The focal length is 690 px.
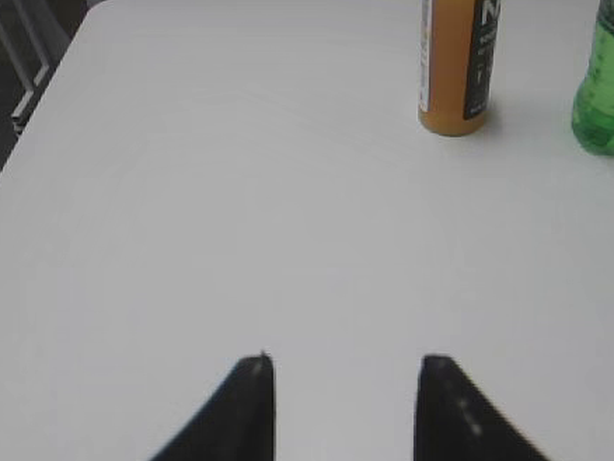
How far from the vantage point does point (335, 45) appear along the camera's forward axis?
58.4 cm

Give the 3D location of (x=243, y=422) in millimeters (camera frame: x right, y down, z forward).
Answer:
(-9, 26, 94)

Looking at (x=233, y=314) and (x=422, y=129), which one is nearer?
(x=233, y=314)

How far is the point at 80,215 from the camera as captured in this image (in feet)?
1.521

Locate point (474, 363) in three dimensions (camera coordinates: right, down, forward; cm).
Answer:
(9.1, 7.3, 37.3)

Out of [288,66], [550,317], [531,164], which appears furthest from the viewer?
[288,66]

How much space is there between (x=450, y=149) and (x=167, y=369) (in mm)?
249

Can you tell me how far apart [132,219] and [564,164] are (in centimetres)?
29.7

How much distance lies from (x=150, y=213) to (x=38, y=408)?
0.144 metres

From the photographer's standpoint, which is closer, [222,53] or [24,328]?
[24,328]

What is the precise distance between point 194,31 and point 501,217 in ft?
1.061

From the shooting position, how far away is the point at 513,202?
45.2cm

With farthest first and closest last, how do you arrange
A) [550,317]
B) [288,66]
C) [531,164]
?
[288,66]
[531,164]
[550,317]

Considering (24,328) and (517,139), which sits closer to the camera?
(24,328)

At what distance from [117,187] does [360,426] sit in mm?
241

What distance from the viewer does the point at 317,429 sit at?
1.157 feet

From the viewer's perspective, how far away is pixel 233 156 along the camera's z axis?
1.628 ft

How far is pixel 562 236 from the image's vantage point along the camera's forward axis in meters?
0.431

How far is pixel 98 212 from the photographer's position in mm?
465

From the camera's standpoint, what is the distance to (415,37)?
1.927 ft

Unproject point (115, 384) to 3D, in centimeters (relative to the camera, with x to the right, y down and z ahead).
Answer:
(-10.3, 8.3, 37.6)

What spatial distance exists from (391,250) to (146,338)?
0.513ft

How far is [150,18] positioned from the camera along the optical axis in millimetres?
623
